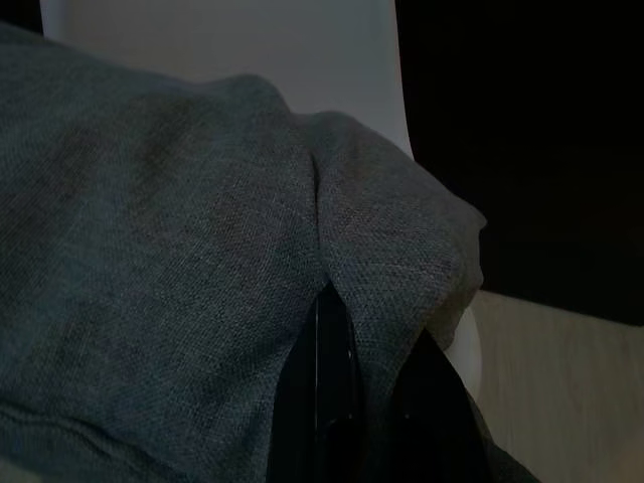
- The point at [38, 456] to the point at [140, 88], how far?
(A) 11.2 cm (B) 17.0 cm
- (A)
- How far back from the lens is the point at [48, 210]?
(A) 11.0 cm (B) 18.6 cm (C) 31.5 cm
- (A)
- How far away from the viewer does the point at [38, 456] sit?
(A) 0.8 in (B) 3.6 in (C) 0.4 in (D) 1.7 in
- (B)
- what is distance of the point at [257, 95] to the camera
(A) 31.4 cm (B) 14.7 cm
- (B)
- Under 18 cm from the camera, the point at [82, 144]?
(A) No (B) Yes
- (B)
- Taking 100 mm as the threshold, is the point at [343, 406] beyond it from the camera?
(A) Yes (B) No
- (B)
